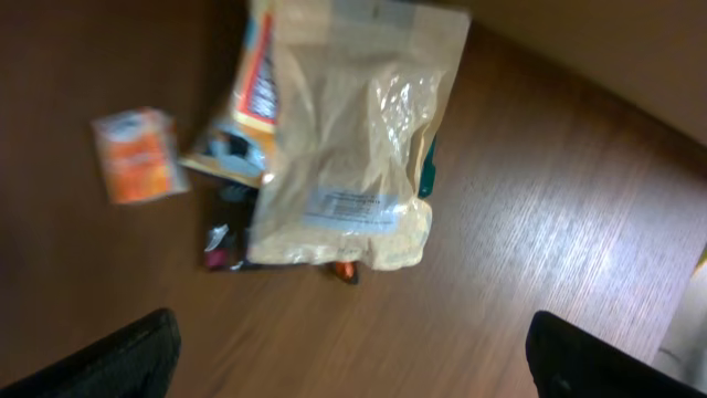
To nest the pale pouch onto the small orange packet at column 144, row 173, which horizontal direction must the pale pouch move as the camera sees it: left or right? Left.
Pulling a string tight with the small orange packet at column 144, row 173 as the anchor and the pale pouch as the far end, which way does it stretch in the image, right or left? Right.
